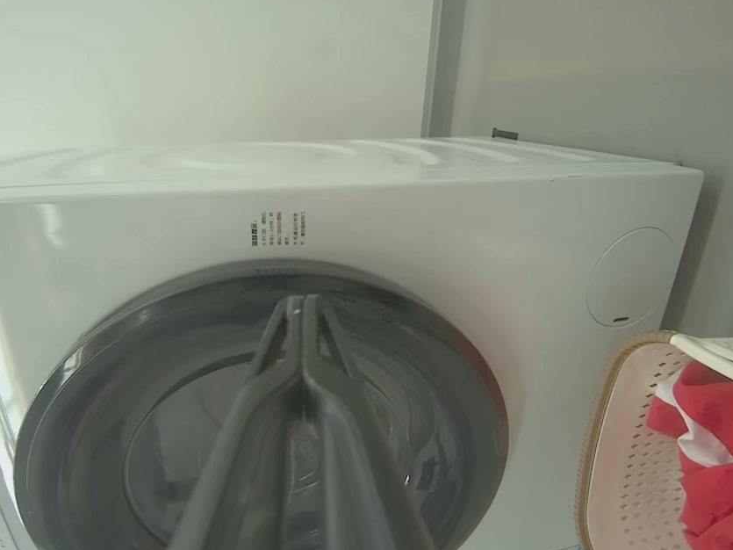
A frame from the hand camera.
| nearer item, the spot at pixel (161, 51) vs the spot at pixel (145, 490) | the spot at pixel (145, 490) |
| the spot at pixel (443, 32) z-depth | 99.6 cm |
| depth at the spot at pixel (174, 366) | 38.4 cm |
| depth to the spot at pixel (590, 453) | 48.1 cm |
